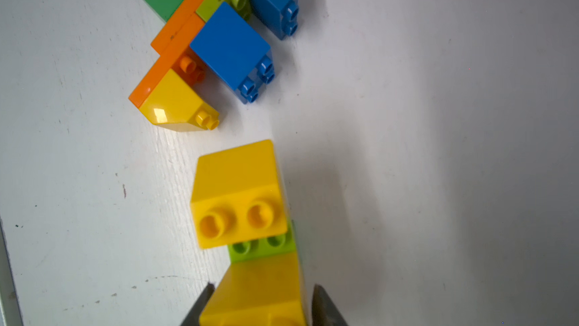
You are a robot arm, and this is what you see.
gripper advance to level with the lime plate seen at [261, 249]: 0.7 cm.
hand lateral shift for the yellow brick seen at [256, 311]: 0.1 cm to the left.
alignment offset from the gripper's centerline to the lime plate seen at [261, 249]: 0.1 cm to the right, 1.9 cm up.
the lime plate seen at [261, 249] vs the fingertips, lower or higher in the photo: Higher.
